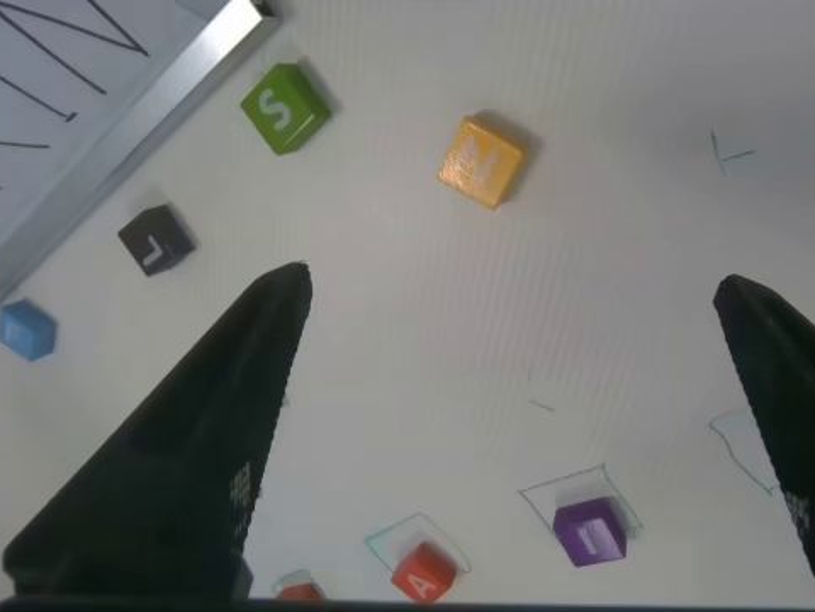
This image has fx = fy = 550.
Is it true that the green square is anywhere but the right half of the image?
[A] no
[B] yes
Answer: B
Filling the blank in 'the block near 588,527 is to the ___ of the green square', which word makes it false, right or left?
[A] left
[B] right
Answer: A
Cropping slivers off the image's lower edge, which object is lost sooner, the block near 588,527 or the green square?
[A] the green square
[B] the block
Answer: B
